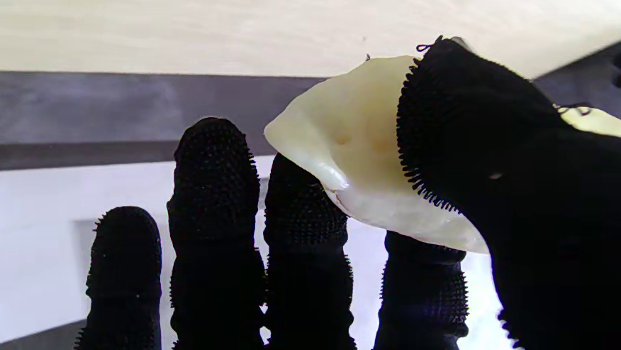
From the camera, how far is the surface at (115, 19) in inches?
About 12.3 inches.
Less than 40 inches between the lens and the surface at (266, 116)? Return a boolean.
True
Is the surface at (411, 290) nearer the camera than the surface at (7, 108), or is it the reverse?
The surface at (411, 290).
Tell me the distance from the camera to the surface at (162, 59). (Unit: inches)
About 15.1 inches.
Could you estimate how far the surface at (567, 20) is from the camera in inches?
About 22.7 inches.
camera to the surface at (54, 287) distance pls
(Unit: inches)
About 11.4 inches.
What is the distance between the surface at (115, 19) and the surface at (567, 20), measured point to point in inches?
About 23.6 inches.
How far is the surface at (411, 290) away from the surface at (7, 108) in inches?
About 14.2 inches.
